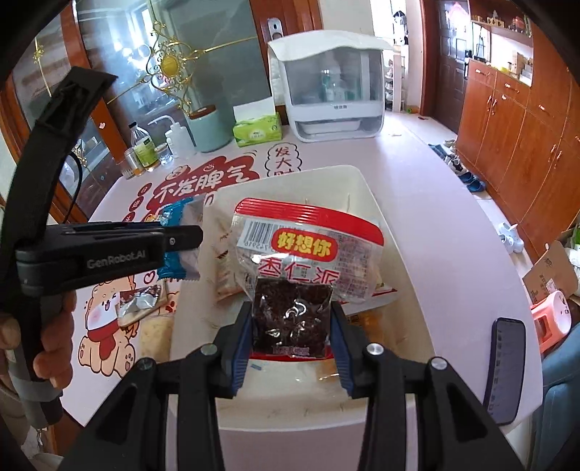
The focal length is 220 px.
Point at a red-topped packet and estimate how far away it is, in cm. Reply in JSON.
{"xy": [303, 244], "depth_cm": 10.9}
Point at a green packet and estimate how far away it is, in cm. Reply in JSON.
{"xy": [266, 128], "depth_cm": 54.3}
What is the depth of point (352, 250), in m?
0.113
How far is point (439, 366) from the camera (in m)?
0.060
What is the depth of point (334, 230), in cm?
11.1
